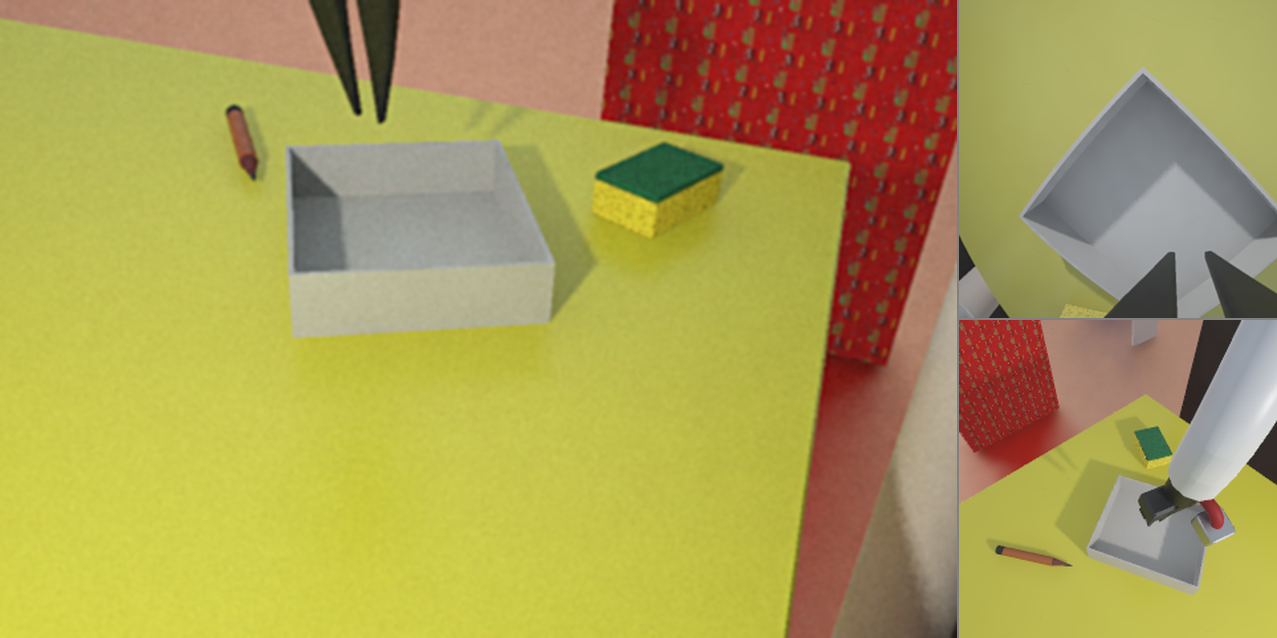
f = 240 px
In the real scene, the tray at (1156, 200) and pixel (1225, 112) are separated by 104 mm, point to point.
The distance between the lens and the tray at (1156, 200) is 223 mm.
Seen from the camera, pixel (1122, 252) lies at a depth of 241 mm.
